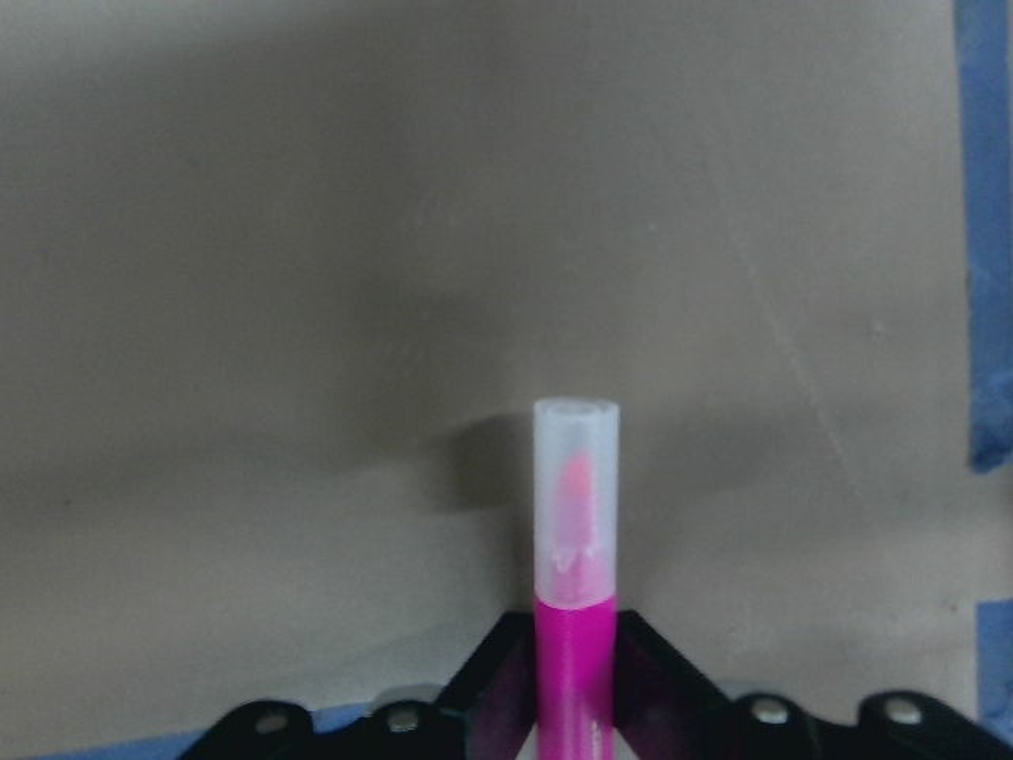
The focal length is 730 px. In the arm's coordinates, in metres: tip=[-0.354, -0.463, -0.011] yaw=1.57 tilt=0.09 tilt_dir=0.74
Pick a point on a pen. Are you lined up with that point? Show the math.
Pen: pixel (570, 610)
Spot straight below the gripper: (567, 646)
Error right in the picture ≈ -0.002 m
Error up in the picture ≈ 0.020 m
Picture right, in the arm's axes = (cos(yaw), sin(yaw)) = (cos(1.57), sin(1.57)) = (0.001, 1.000)
Picture up, in the arm's axes = (-sin(yaw), cos(yaw)) = (-1.000, 0.001)
Move = error right · picture right + error up · picture up = -0.002 · (0.001, 1.000) + 0.020 · (-1.000, 0.001) = (-0.020, -0.002) m
New position = tip + move = (-0.354, -0.463) + (-0.020, -0.002) = (-0.374, -0.465) m
Distance to move = √((-0.020)² + (-0.002)²) = 0.02010 m
Lined up (within 0.02 m)? 0.02010 ≥ 0.02, so no
